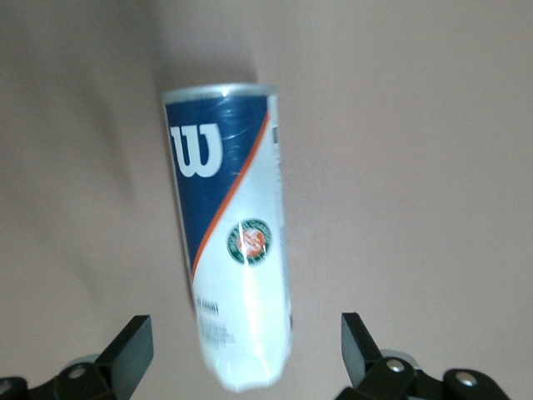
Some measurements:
Prompt: distance from fingertips to the can in cm? No need to be exact.
Response: 10 centimeters

